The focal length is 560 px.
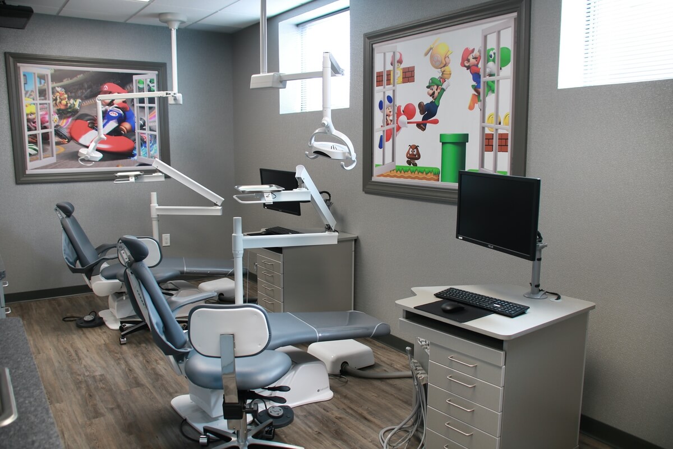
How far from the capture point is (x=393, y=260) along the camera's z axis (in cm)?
377

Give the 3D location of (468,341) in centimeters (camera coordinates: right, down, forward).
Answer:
(52, 46, 220)

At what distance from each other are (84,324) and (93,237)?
1152 mm

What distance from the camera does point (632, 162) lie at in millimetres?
2398

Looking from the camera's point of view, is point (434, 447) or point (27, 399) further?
point (434, 447)

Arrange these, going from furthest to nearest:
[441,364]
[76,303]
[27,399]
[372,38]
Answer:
[76,303]
[372,38]
[441,364]
[27,399]

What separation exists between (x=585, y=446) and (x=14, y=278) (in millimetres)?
4585

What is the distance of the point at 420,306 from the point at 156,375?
1.86 m

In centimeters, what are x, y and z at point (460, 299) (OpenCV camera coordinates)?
(54, 33, 244)

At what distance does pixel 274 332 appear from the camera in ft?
9.26

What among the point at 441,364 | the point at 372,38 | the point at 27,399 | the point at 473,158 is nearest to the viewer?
the point at 27,399

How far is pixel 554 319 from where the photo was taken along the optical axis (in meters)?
2.18

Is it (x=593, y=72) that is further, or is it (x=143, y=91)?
(x=143, y=91)

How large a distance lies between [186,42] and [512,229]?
13.8 ft

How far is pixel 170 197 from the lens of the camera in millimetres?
5551

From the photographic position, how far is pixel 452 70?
322 cm

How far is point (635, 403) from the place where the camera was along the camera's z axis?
2.48 m

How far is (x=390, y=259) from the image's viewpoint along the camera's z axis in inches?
150

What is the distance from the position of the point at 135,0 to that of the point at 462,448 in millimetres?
3854

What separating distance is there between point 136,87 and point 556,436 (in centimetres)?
456

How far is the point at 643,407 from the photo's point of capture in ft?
8.04

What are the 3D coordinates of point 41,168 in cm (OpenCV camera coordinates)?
(-258, -49, 491)

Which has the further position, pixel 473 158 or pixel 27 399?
pixel 473 158
